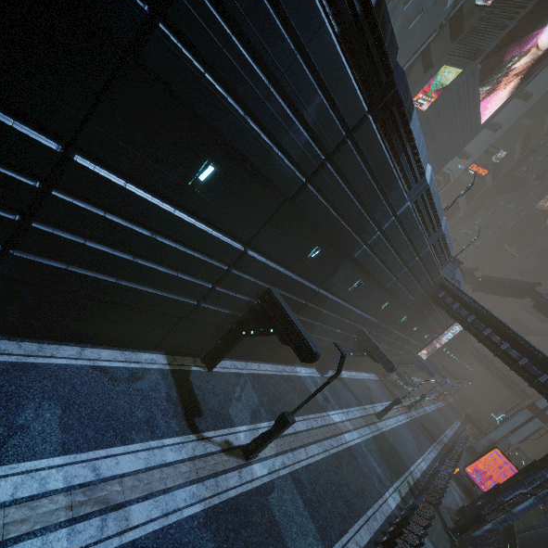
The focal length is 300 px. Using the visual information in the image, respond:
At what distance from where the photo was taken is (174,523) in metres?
7.99

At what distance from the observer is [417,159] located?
13.1 metres

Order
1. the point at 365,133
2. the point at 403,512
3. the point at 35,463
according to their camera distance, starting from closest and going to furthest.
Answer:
1. the point at 35,463
2. the point at 365,133
3. the point at 403,512

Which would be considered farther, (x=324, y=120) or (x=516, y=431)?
(x=516, y=431)

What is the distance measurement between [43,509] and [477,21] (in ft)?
136

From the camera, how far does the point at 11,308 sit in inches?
313

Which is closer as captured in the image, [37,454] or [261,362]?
[37,454]

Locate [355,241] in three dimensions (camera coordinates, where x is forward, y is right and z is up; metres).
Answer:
(14.09, 3.83, 1.53)

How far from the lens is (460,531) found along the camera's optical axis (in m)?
18.3

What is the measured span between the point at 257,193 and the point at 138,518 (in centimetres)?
955

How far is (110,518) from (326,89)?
40.4ft

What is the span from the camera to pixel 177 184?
8.05 metres

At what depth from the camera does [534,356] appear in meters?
20.3

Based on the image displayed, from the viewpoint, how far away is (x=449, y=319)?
35.8 metres

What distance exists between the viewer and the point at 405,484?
1969 cm

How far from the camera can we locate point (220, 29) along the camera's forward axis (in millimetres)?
6092

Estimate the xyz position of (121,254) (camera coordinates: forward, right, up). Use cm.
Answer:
(837, -438, 56)

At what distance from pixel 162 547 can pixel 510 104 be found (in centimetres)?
6921

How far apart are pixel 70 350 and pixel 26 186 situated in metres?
5.71

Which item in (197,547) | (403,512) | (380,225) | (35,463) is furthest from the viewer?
(403,512)

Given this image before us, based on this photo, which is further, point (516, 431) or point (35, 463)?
point (516, 431)

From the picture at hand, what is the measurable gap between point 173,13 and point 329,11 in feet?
13.3

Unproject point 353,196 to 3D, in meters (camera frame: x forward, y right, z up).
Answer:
(12.16, 3.23, 3.17)
